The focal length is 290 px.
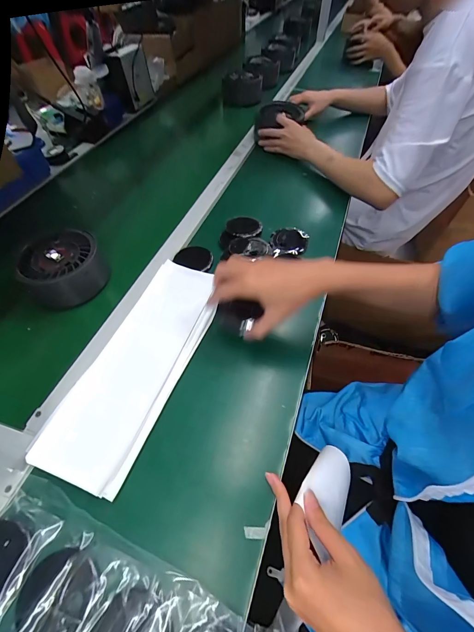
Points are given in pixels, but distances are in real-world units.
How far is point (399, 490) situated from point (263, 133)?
2.806 ft

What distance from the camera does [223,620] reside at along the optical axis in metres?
0.277

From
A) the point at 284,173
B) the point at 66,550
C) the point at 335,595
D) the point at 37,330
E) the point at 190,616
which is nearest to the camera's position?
the point at 335,595

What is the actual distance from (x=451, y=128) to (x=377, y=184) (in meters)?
0.165

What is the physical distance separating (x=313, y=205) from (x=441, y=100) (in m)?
0.325

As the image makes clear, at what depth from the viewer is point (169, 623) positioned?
0.275m

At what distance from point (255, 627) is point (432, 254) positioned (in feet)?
5.238

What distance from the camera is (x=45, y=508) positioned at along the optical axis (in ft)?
1.083

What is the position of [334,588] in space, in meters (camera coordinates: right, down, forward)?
(0.087, 0.242, 0.253)

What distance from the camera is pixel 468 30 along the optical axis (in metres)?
0.460

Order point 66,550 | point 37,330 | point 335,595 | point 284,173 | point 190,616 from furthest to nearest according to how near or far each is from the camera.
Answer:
1. point 284,173
2. point 37,330
3. point 66,550
4. point 190,616
5. point 335,595

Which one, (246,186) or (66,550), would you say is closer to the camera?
(66,550)

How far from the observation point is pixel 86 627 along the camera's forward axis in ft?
0.903

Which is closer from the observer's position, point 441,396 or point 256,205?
point 441,396

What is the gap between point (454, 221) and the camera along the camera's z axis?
129.5cm

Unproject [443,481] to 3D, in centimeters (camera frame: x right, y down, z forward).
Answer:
(20.8, 16.7, 28.8)

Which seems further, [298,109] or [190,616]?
[298,109]

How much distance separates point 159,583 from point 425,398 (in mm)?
359

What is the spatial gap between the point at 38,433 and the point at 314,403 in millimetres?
425

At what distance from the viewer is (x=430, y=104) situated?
0.542 meters

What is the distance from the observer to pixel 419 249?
1.397 meters

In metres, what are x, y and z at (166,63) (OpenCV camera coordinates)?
(-0.256, -0.914, 1.035)

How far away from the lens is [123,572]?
30.0 cm
